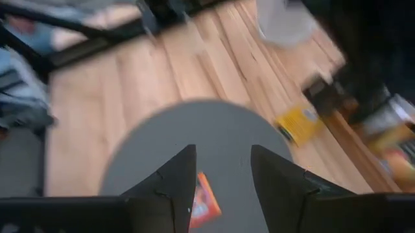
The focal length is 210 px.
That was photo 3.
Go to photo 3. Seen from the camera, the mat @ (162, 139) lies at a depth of 43 cm.
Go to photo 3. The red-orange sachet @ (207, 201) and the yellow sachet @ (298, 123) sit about 21 cm from each other.
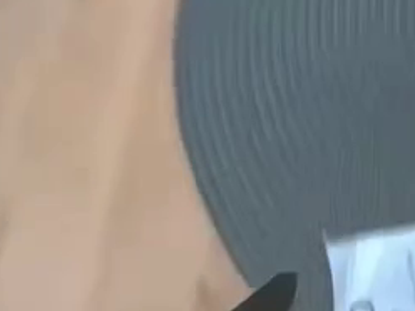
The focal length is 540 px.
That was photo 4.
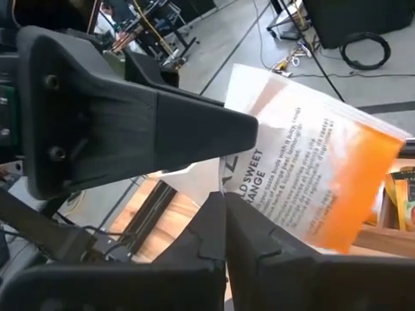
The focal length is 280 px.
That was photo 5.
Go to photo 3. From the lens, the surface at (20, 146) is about 50 cm away.
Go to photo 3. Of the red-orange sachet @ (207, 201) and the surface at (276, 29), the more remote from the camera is the surface at (276, 29).
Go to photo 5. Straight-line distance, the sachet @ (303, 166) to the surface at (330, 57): 240 cm.
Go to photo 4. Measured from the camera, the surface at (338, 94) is 22 cm away.
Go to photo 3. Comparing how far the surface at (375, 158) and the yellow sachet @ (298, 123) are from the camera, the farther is the yellow sachet @ (298, 123).
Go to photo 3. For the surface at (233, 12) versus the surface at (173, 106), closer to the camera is the surface at (173, 106).
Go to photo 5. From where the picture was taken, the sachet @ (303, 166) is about 12 cm away.
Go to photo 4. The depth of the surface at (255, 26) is 24 cm.
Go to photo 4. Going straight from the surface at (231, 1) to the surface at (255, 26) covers 2 cm.
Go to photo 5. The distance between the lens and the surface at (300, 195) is 12 cm.
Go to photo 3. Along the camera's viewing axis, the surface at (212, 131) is 42 cm out.
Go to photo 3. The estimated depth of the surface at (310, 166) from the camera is 36 cm.
